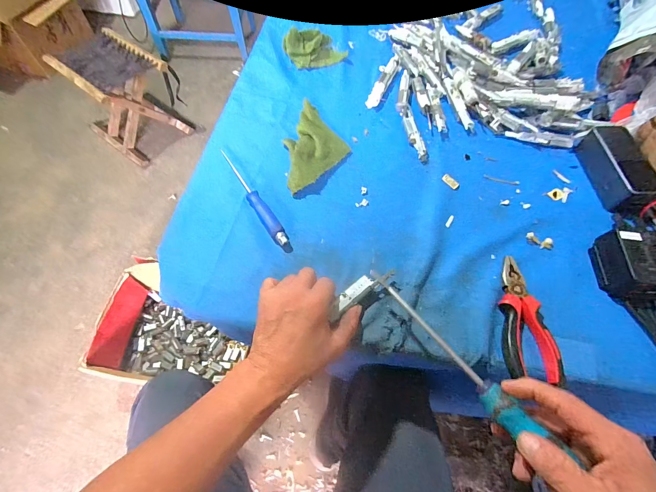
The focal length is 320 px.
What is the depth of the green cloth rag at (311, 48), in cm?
59.5
